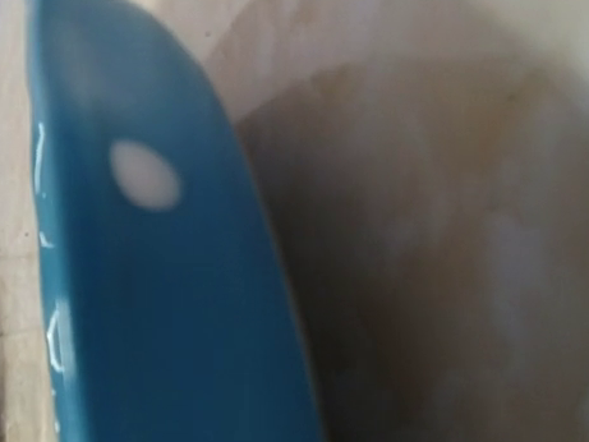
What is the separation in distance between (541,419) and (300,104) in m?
0.08

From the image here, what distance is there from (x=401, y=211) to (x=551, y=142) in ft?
0.10

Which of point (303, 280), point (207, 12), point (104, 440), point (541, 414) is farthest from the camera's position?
point (207, 12)

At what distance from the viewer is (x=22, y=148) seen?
0.39m

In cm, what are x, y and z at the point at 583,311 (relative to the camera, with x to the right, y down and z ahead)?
(3.8, 1.2, 8.1)

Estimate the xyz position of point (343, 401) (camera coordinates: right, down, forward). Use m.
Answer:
(0.009, 0.034, 0.122)

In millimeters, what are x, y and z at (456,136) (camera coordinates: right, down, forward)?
(25, -13, 100)

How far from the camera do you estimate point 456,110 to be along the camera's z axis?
100 millimetres

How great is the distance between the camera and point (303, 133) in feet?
0.44

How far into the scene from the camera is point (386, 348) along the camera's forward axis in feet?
0.37

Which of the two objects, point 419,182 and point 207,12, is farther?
point 207,12

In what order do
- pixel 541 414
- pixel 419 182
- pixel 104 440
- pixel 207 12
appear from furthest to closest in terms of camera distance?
1. pixel 207 12
2. pixel 419 182
3. pixel 541 414
4. pixel 104 440

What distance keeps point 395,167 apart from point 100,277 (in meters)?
0.06

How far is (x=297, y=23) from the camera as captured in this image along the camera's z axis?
13.6 centimetres

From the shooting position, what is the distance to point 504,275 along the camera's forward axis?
92 millimetres

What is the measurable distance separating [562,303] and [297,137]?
0.07 metres

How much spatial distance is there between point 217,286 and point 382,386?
0.04 meters

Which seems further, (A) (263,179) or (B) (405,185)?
(A) (263,179)

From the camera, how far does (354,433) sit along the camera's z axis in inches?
4.68

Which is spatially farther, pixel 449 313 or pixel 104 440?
pixel 449 313

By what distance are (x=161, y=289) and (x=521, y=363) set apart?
5.1cm

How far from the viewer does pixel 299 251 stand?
0.14m

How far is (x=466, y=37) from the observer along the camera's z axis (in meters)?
0.10
